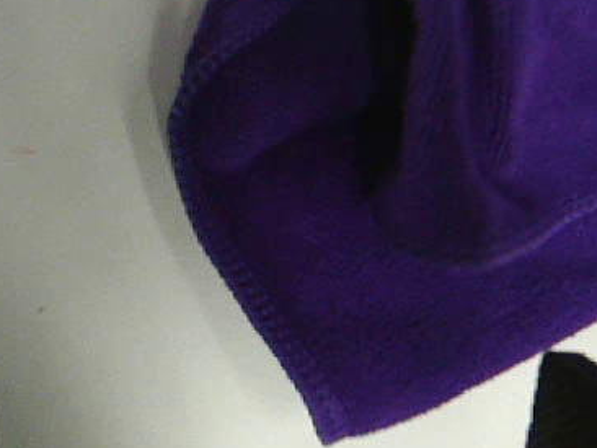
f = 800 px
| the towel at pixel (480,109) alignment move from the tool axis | 4.6cm right, then 3.1cm up |
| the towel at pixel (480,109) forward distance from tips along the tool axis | 5.8cm |
